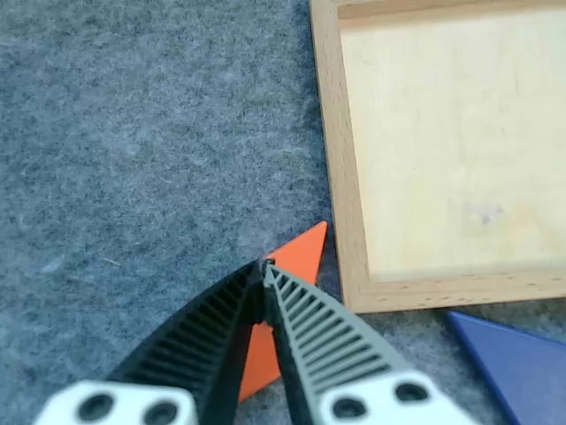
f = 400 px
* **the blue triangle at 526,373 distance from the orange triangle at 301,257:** 7.9cm
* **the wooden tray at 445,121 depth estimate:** 14.6cm
